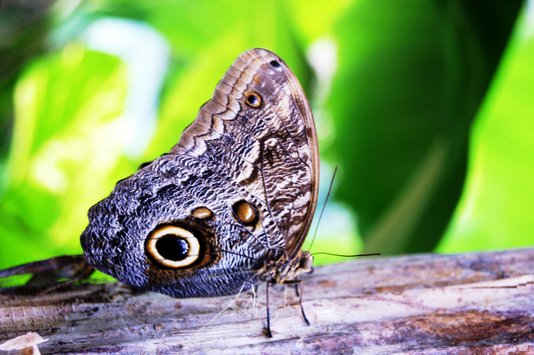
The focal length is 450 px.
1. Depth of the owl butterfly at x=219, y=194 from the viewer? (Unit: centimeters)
The estimated depth of the owl butterfly at x=219, y=194 from the camera is 14.5 cm.
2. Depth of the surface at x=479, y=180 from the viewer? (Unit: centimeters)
The estimated depth of the surface at x=479, y=180 from the camera is 20.7 cm.
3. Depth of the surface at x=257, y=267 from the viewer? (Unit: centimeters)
The estimated depth of the surface at x=257, y=267 from the camera is 15.5 cm.
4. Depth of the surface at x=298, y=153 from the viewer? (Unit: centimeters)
The estimated depth of the surface at x=298, y=153 from the camera is 14.4 cm.
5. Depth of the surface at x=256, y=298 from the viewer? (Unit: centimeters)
The estimated depth of the surface at x=256, y=298 from the camera is 15.6 cm.
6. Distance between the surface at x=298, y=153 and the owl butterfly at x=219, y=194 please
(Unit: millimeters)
As the crow flies, the surface at x=298, y=153 to the owl butterfly at x=219, y=194 is 29 mm.
